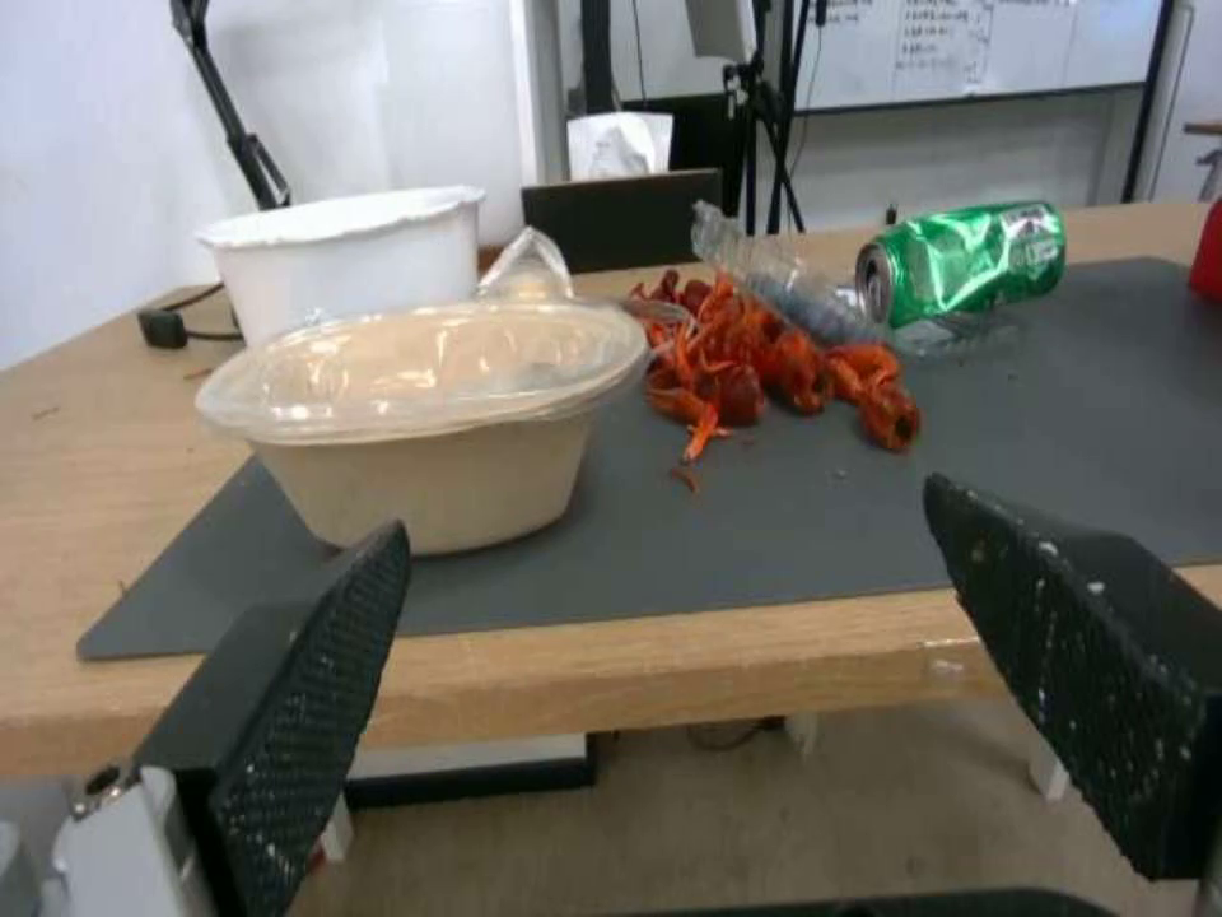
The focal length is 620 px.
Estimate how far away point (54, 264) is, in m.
0.803
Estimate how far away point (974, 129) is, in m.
2.646
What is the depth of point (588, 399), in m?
0.258
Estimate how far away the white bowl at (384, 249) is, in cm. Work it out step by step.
True size ≈ 18.8 cm
Endpoints: (226, 285), (476, 229)
Size in pixels = √((476 − 226)² + (285 − 229)²) = 256 px
Distance = focal length × true size / size in pixels = 620 × 18.8 / 256 = 45.5 cm
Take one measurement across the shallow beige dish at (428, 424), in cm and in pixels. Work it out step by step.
True size ≈ 13.0 cm
Endpoints: (413, 313), (446, 550)
Size in pixels = √((446 − 413)² + (550 − 313)²) = 239 px
